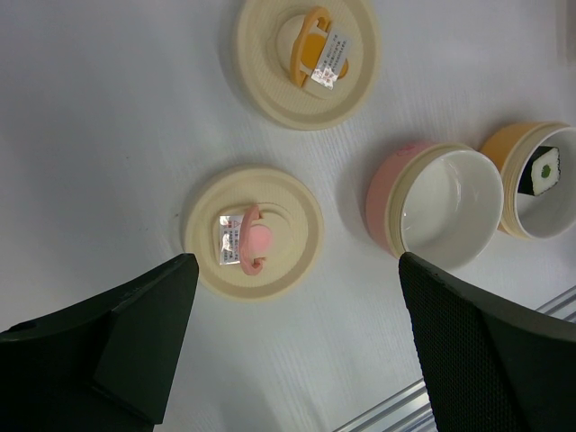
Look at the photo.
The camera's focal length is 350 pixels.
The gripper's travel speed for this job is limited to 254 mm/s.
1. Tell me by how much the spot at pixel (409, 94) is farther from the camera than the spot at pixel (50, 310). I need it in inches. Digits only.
2.1
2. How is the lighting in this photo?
Soft and slightly dim
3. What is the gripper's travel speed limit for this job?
The travel speed limit is 254 mm/s.
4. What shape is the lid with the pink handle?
The lid is round.
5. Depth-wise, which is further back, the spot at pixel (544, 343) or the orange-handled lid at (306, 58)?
orange-handled lid at (306, 58)
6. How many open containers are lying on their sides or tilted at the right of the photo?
Two containers
